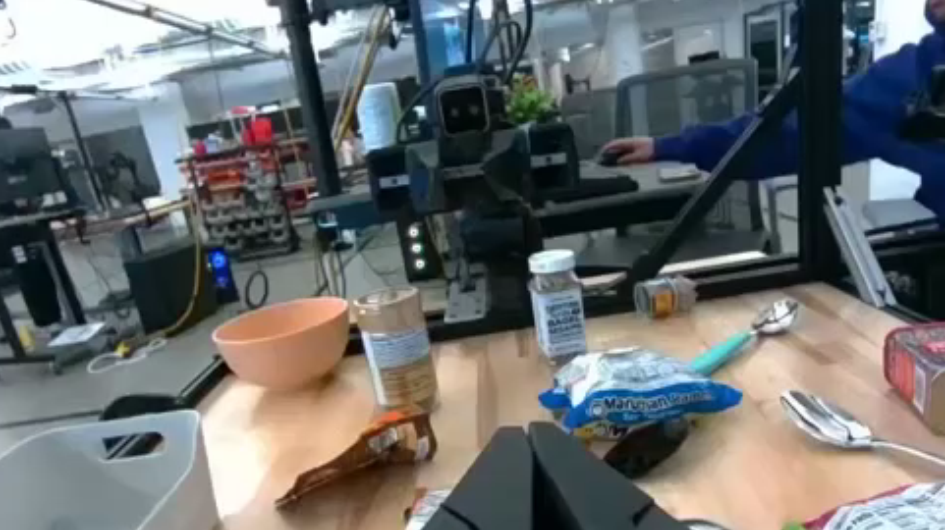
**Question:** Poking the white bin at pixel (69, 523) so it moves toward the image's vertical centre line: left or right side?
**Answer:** Left

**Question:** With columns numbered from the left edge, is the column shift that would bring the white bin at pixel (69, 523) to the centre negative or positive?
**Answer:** Positive

